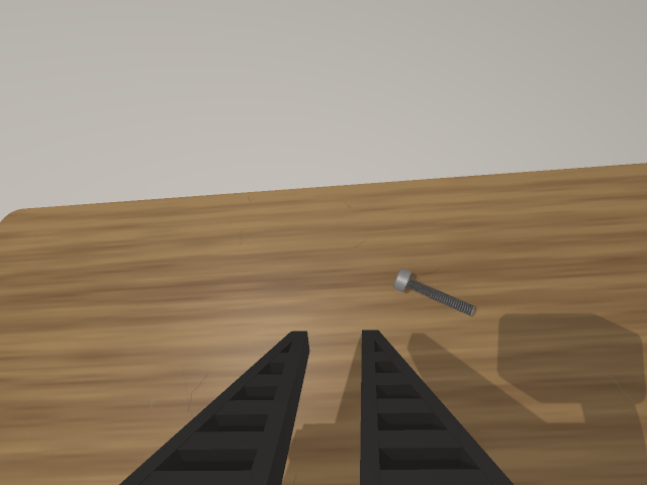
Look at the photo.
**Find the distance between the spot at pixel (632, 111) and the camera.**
14.0 cm.

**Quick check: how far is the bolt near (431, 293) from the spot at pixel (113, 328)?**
14.2 cm.

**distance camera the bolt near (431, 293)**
12.3 cm.

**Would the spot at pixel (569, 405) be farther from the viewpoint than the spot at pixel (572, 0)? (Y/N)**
N.

